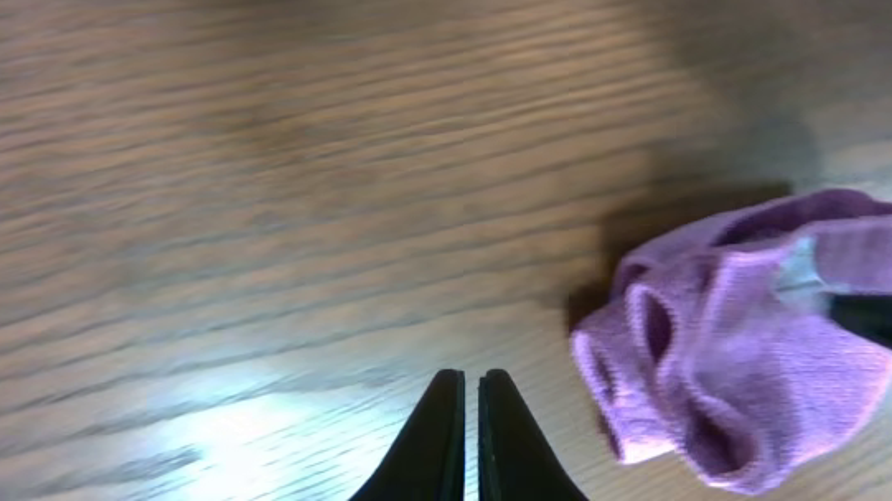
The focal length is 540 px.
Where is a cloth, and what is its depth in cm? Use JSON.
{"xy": [732, 383], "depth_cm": 21.3}
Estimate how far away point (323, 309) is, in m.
0.21
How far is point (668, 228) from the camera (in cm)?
25.3
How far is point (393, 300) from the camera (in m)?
0.21
